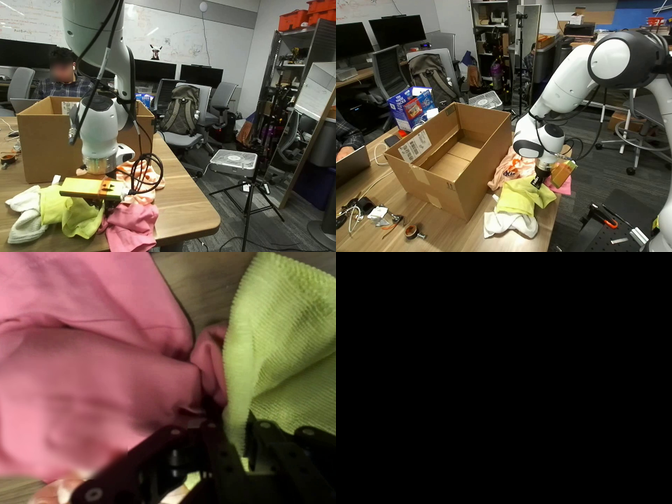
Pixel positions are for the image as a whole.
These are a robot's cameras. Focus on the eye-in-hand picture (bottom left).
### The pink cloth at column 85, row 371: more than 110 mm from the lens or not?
Yes

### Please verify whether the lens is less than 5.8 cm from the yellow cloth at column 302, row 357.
No

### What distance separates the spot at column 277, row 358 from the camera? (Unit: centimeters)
That's 14.1 cm.

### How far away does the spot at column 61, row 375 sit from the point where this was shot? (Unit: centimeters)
Around 14.4 cm.

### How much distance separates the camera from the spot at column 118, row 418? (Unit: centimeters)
It's about 14.6 cm away.

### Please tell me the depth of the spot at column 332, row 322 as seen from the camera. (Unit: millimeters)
135 mm.

